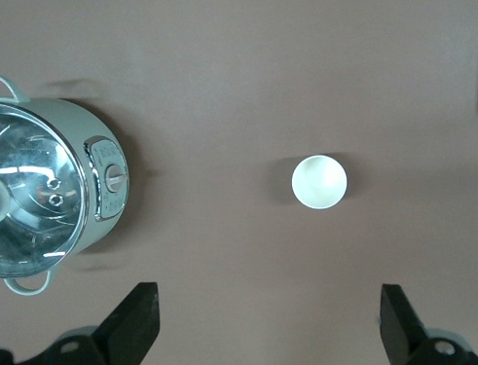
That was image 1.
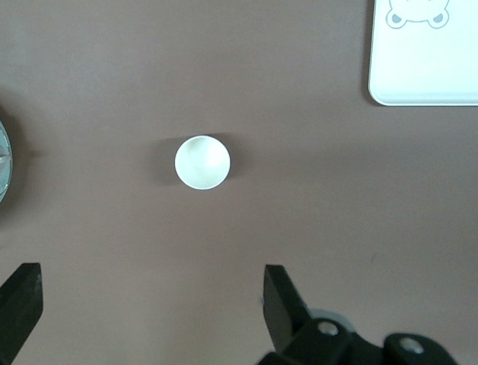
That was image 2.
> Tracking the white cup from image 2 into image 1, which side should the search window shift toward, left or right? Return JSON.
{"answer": "right"}
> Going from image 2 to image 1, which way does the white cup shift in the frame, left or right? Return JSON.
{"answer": "right"}
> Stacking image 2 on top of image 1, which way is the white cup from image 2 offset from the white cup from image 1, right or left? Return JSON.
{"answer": "left"}
